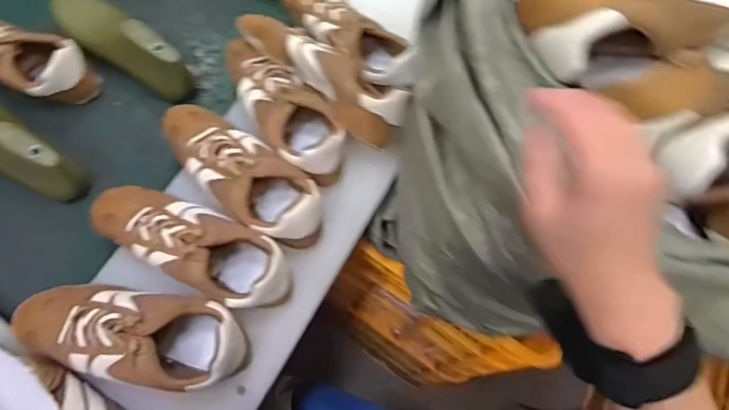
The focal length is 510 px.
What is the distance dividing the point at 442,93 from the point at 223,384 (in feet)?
1.28

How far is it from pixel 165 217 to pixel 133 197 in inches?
1.85

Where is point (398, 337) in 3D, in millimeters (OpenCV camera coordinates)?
(65, 274, 1097)

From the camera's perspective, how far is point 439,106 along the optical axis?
494 millimetres

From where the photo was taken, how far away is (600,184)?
0.958 ft

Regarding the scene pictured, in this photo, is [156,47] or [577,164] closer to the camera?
[577,164]

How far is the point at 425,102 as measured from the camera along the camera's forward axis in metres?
0.51

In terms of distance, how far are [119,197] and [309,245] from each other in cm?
23.3

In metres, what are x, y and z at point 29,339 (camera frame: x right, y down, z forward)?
(-0.358, 0.144, 0.519)

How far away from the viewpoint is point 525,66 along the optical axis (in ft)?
1.47

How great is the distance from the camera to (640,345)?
0.996 feet

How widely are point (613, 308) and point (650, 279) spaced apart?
0.03 m

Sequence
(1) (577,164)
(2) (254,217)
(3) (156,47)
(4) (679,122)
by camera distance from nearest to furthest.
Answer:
(1) (577,164) → (4) (679,122) → (2) (254,217) → (3) (156,47)

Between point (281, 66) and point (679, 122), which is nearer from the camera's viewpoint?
point (679, 122)

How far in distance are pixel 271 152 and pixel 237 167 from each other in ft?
0.16

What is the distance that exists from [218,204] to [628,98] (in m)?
0.43

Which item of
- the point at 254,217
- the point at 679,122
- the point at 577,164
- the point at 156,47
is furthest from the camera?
the point at 156,47

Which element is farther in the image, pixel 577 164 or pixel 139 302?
pixel 139 302

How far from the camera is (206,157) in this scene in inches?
24.24

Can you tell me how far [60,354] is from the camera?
1.679 feet

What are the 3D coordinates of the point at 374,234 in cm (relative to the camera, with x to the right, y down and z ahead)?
(1.1, 4.1, 74.0)

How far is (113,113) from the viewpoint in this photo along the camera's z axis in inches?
28.61

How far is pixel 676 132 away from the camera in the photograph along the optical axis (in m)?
0.45
